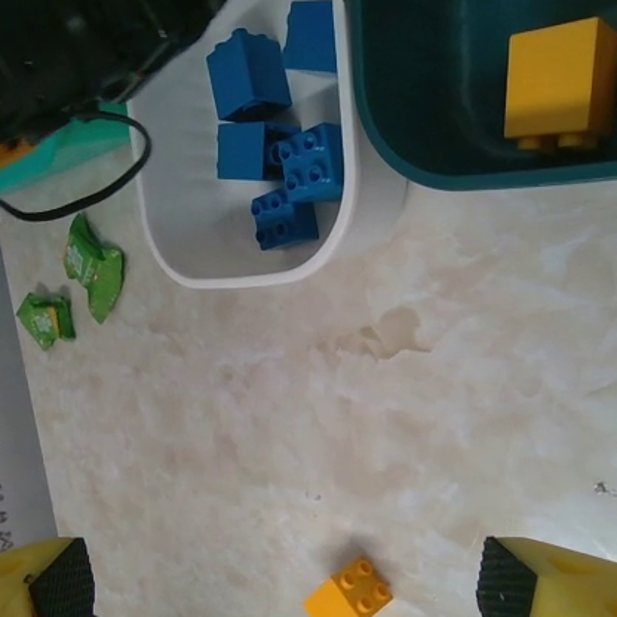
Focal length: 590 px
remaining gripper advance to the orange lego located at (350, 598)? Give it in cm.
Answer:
Approx. 17.3 centimetres.
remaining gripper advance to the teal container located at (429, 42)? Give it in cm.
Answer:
Approx. 22.5 centimetres.
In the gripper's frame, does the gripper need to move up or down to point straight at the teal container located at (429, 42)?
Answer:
Shift up.
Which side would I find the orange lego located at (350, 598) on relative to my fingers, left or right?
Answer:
Right, judging by the image.
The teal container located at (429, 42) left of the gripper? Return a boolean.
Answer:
False
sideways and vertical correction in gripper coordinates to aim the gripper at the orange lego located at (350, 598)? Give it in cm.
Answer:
Move the gripper 3.9 centimetres to the right and 20.8 centimetres down.
